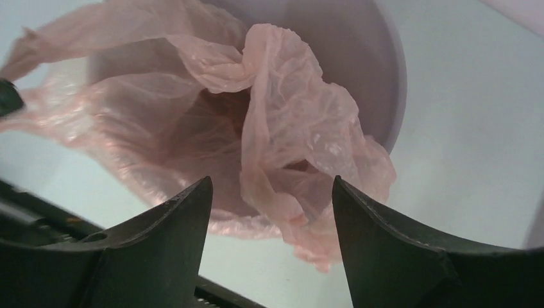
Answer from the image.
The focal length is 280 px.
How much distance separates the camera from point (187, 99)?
24.6 centimetres

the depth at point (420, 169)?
51.0 centimetres

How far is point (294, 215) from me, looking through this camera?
18.0 centimetres

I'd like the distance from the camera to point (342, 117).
17.8 centimetres

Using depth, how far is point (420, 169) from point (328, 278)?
25.9 centimetres

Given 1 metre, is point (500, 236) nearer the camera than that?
Yes

